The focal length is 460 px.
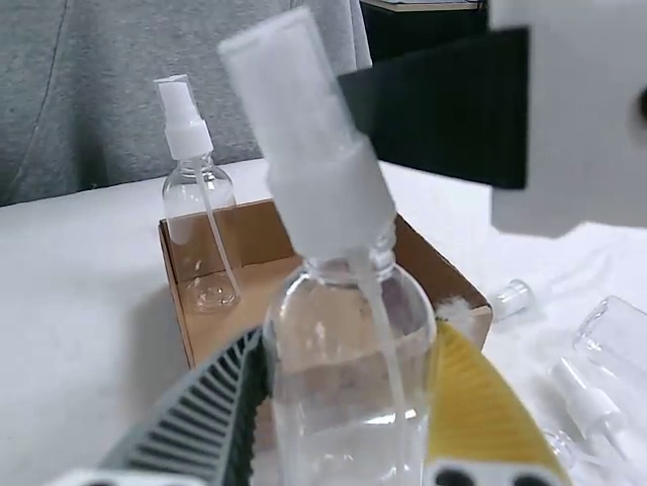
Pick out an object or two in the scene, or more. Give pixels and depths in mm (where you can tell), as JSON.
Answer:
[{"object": "box", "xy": [425, 263], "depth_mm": 287}, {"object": "clear bottle", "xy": [349, 396]}]

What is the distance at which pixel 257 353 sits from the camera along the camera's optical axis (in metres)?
0.11

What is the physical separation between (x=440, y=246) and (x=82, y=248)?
11.30 inches

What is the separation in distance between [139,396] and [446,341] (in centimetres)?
20.4

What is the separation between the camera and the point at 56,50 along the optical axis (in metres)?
0.38

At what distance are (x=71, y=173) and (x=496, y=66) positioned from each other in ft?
1.52

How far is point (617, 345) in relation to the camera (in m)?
0.29

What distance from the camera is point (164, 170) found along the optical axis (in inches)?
18.13

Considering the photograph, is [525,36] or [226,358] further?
[226,358]

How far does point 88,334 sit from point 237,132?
265 millimetres

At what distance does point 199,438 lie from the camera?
83mm

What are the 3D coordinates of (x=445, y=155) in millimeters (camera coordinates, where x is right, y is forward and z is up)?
(22, 83, 16)

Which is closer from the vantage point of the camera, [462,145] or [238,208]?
[462,145]

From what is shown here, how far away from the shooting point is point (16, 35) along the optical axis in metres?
0.36

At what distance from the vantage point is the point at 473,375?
0.323 ft

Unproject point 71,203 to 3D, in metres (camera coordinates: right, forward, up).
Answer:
(-0.233, 0.419, 0.037)

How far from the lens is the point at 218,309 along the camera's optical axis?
30.7 cm
